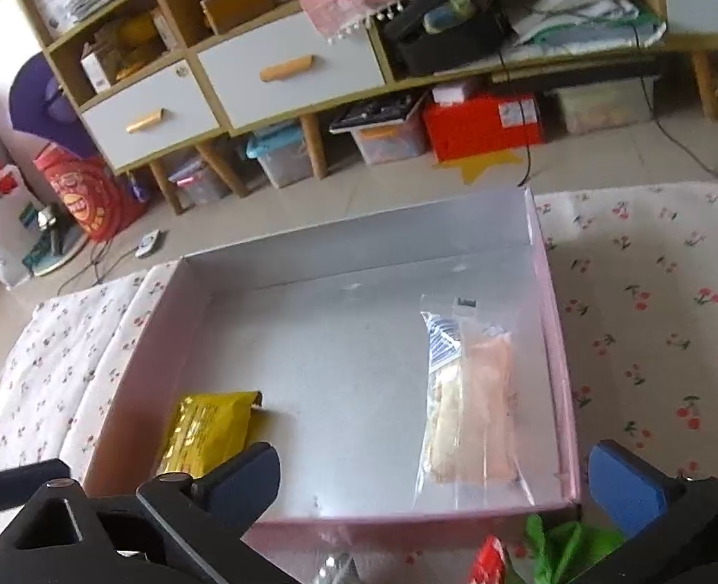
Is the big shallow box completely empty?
No, it has two packages inside
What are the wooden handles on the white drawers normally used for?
Pulling the drawers open
What margin of depth does the yellow snack pack at (206, 427) have over the point at (563, 552)? No need to be exact.
13 cm
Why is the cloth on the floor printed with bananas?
The cloth is actually printed with small red cherries, not bananas.
How much is the distance from the pink box at (563, 372) to the red snack bag at (488, 562)? No need to be exact.
8 cm
